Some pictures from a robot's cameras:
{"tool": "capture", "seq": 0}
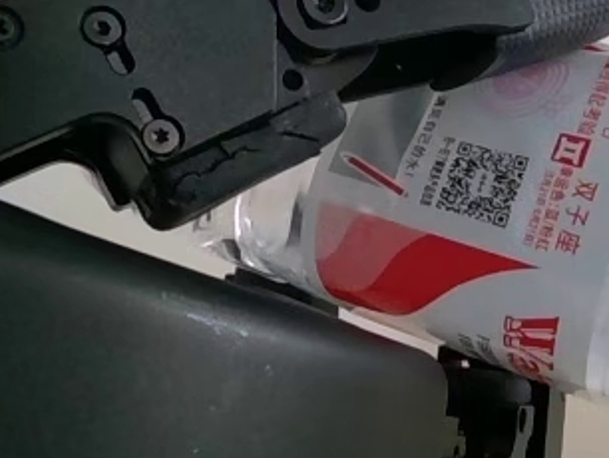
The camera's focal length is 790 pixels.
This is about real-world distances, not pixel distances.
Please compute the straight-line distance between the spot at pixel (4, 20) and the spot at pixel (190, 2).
1.7 cm.

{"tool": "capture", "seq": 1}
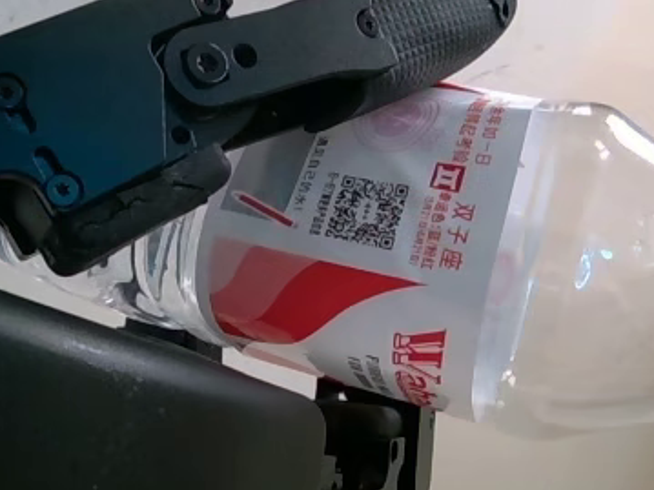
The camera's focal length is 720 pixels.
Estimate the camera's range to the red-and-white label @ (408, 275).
10.0 cm.

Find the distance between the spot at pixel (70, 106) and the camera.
7.5 cm.

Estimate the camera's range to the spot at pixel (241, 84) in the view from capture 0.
8.0 cm.

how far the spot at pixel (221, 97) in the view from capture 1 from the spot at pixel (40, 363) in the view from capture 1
3.8 cm.

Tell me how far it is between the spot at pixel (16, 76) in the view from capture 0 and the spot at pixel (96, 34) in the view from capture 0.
0.8 cm.

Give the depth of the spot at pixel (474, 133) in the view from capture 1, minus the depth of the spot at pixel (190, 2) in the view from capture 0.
2.3 cm.

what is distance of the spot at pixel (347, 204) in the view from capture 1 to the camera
10.4 cm.

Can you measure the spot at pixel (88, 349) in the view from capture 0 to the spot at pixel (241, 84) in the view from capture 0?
3.2 cm.

